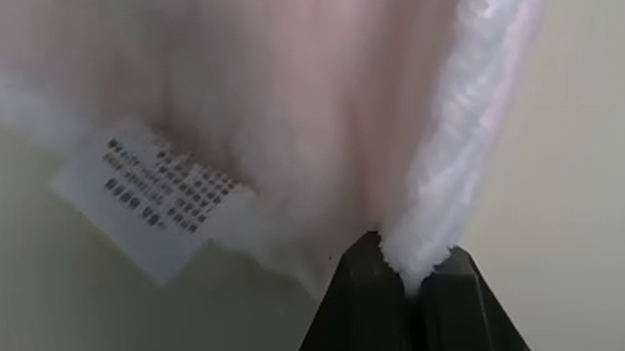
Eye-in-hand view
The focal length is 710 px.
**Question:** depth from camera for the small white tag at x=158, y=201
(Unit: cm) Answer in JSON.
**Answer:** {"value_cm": 13.1}

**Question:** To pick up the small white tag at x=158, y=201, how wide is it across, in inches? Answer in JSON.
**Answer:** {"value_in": 1.1}

